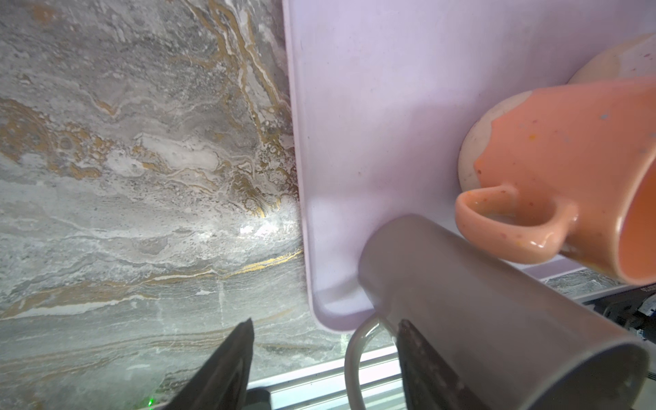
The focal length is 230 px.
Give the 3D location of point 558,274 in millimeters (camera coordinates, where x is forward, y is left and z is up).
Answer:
(235, -238, -70)

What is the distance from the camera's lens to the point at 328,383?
0.22 m

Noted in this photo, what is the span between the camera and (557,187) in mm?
106

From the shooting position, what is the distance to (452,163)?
175 mm

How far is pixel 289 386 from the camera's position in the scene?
207 millimetres

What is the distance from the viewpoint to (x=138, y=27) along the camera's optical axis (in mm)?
111

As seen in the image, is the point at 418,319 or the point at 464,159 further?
the point at 464,159

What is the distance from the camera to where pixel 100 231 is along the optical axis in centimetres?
13.3

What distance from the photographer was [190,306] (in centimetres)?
16.0

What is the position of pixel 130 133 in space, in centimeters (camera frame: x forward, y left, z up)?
(12.3, 10.4, 3.4)

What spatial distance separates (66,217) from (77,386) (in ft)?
0.38

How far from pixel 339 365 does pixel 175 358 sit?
0.450ft

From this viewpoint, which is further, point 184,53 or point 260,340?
point 260,340

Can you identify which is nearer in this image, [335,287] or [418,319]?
[418,319]

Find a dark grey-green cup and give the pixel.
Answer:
(479,319)

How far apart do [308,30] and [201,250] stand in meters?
0.14

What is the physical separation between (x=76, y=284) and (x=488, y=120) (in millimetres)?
275

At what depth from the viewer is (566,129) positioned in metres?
0.11
